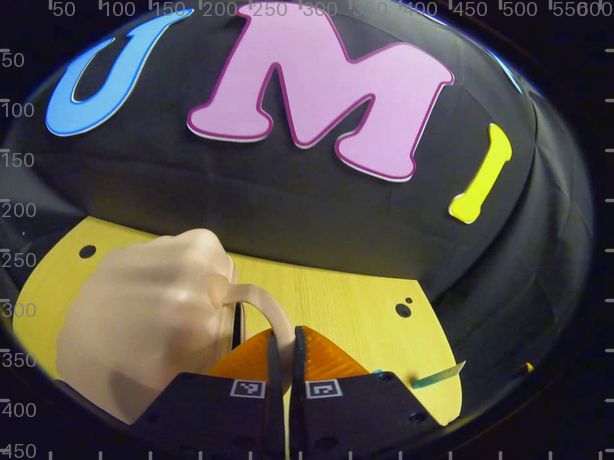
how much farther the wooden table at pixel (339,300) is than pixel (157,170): 0.199m.
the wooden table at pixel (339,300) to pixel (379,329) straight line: 0.128m.
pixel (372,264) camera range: 0.495m.
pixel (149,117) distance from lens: 0.182m.
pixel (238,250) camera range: 0.435m.
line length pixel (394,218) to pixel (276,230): 0.230m.
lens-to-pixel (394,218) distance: 0.374m.
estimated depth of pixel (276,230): 0.384m.
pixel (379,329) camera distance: 0.399m.
